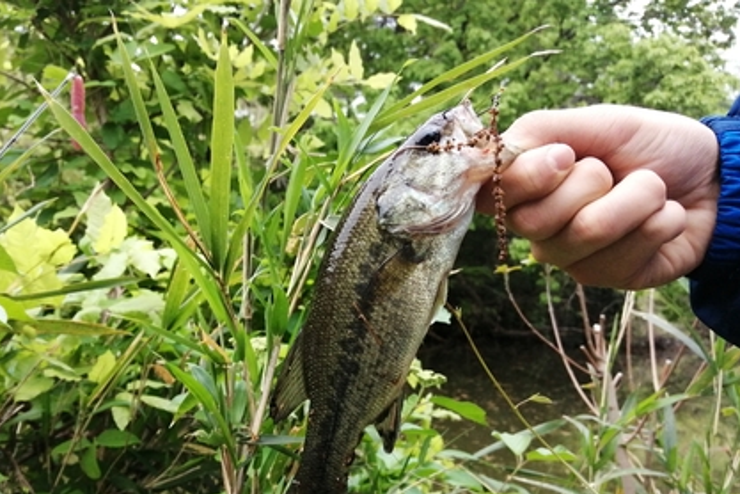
What's the camera depth reading for the green leaf @ (220, 155)? A rough figure will do. Answer: ~20 inches
What's the distance from my viewpoint to the bamboo leaf @ (151, 214)? A rough figure will do. Answer: ~20 inches
